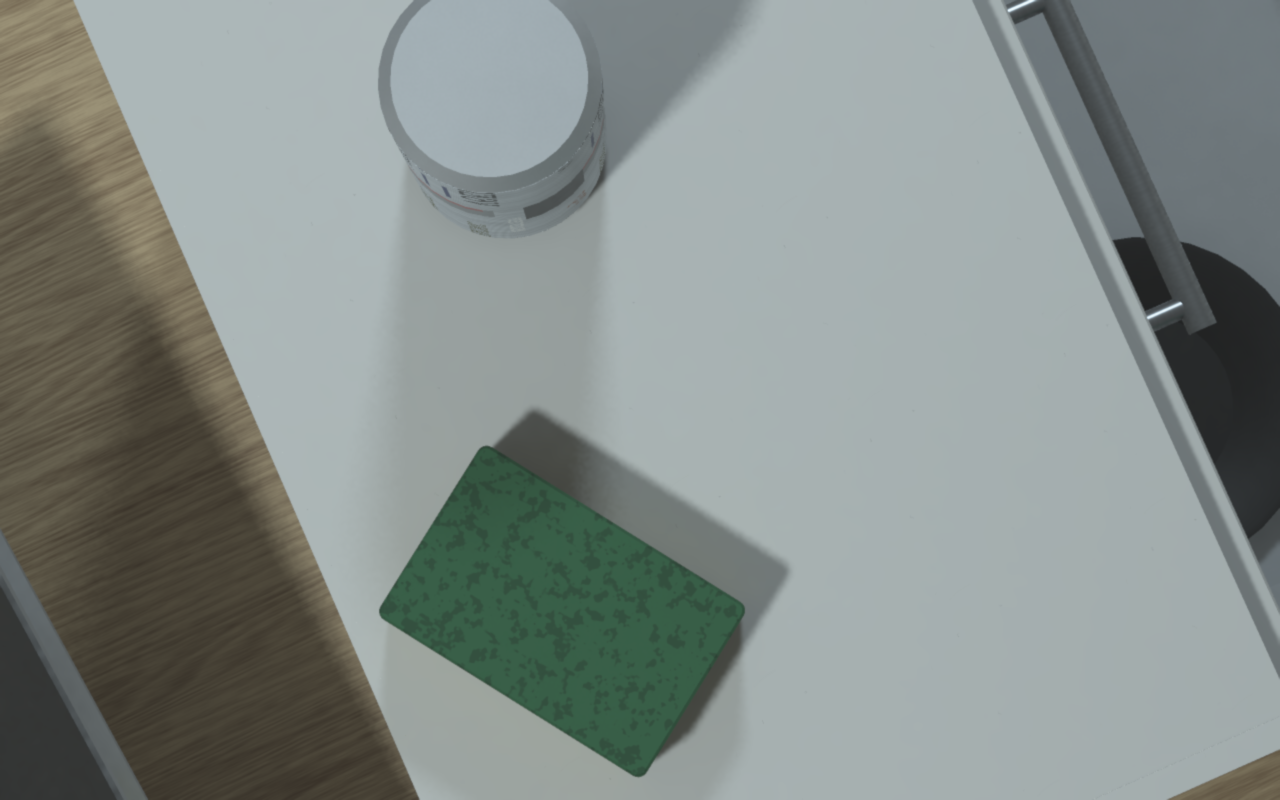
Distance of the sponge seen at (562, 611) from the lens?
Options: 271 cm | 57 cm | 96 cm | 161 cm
96 cm
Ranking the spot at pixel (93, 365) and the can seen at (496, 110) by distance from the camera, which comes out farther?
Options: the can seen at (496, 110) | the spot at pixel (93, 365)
the spot at pixel (93, 365)
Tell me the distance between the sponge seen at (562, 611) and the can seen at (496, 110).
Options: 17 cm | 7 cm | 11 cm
17 cm
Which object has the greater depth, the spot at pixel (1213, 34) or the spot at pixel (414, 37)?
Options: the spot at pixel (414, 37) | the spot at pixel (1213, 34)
the spot at pixel (1213, 34)
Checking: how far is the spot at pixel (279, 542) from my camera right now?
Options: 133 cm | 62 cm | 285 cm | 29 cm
133 cm
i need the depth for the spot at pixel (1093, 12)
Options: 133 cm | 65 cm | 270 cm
133 cm
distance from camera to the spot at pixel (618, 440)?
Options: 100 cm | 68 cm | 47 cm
100 cm
